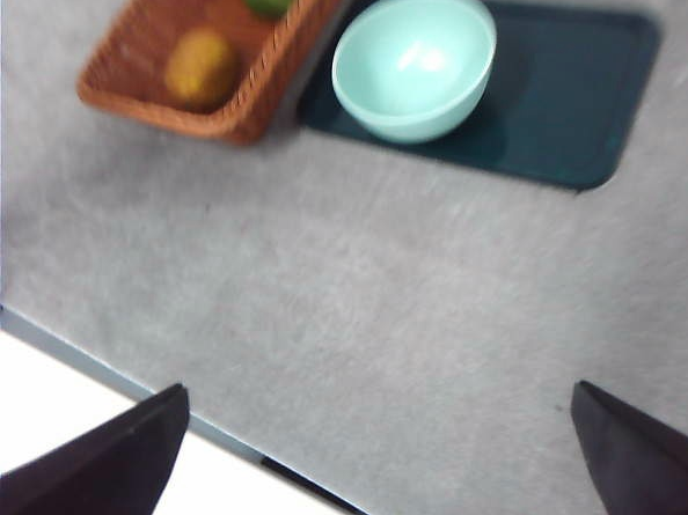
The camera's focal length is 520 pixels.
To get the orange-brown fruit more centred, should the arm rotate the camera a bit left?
yes
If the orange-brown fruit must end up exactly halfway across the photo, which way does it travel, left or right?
right
